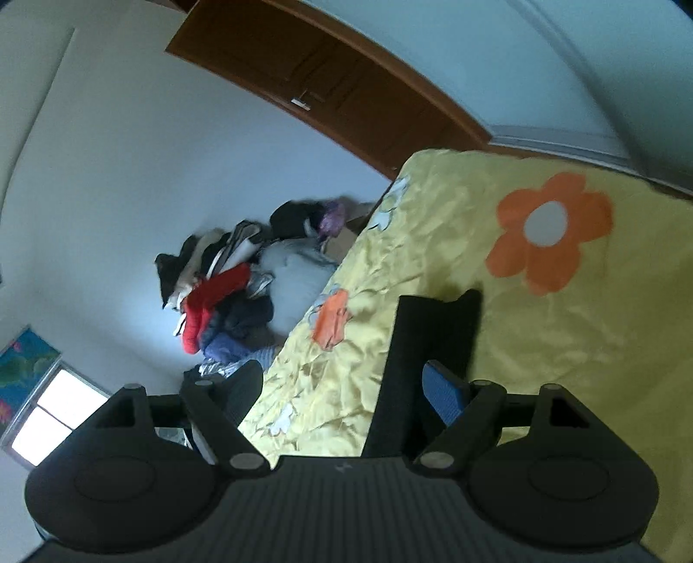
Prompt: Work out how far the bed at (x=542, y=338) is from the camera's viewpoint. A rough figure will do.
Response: 15 cm

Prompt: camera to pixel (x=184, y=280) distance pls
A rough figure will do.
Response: 194 cm

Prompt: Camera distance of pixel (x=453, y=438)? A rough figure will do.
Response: 6 cm

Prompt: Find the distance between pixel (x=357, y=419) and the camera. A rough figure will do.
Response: 28 cm

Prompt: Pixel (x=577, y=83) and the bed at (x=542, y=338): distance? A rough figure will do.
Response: 59 cm

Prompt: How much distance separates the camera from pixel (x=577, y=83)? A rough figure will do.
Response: 39 cm

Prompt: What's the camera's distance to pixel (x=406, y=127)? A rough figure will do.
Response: 198 cm

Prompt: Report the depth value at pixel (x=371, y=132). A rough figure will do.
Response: 200 cm

